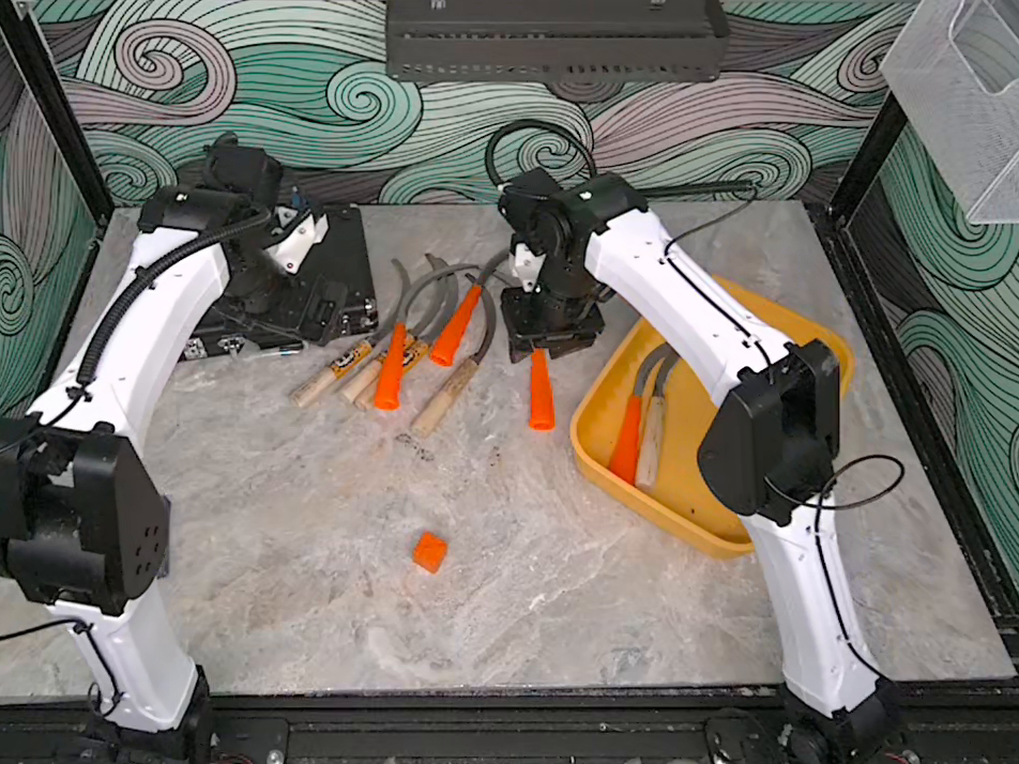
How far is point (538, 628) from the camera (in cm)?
83.4
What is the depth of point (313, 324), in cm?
77.2
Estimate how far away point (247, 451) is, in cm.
96.9
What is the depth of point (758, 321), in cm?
60.1
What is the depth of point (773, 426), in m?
0.556
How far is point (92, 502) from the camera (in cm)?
45.9
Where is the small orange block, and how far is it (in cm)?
(429, 551), 86.4 cm
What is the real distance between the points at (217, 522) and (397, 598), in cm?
23.0
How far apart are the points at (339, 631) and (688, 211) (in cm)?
81.9
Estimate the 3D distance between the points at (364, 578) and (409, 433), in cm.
18.4
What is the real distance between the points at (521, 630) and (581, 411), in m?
0.250
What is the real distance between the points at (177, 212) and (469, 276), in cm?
60.1
